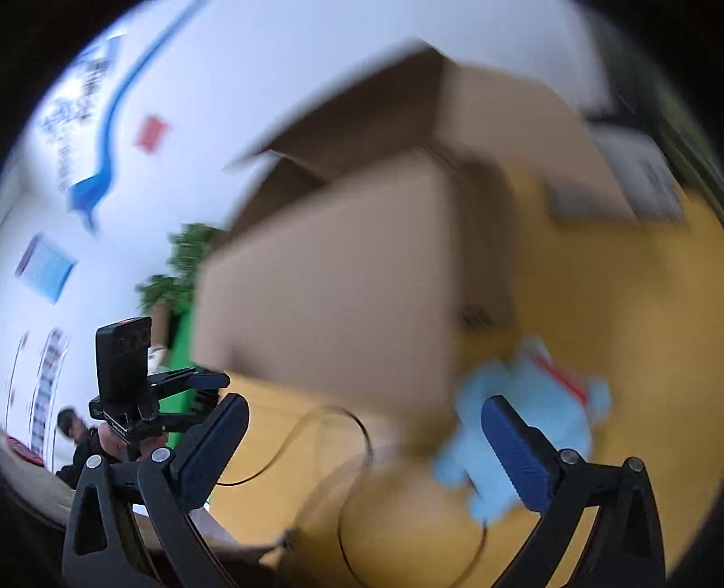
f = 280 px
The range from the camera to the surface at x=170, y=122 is 27 inches.
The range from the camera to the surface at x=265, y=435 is 24 inches.
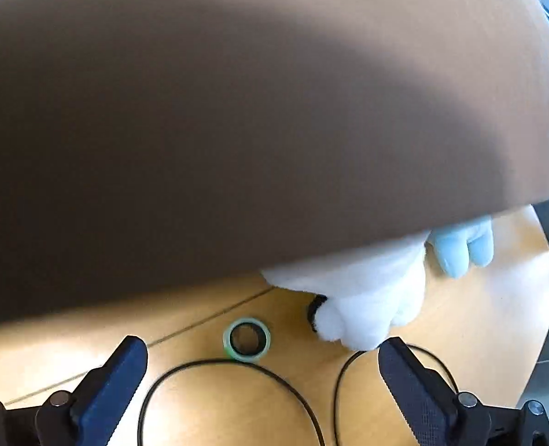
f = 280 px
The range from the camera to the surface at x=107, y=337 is 7 inches.
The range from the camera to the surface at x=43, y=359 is 6 inches.
